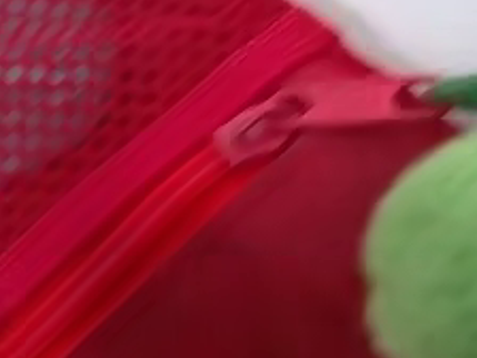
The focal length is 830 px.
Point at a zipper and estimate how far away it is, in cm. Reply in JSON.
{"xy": [92, 280], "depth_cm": 11.6}
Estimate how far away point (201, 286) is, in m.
0.108
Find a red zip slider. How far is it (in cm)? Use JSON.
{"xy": [371, 99], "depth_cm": 10.2}
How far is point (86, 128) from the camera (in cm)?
13.2
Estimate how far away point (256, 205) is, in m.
0.106
